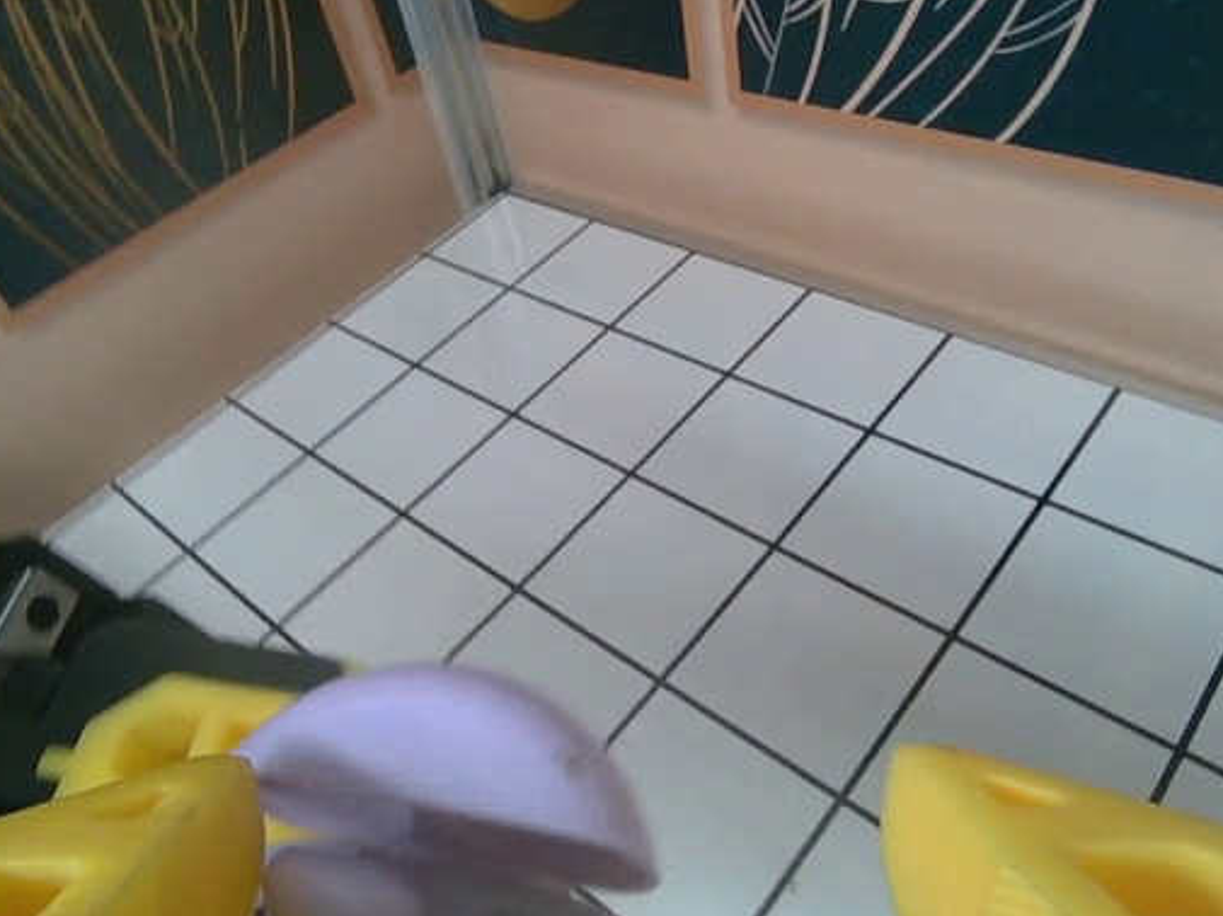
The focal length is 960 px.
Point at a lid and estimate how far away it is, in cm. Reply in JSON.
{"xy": [449, 764], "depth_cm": 9.4}
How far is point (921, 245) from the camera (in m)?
0.620
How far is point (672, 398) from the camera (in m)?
0.610
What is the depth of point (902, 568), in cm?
48.9
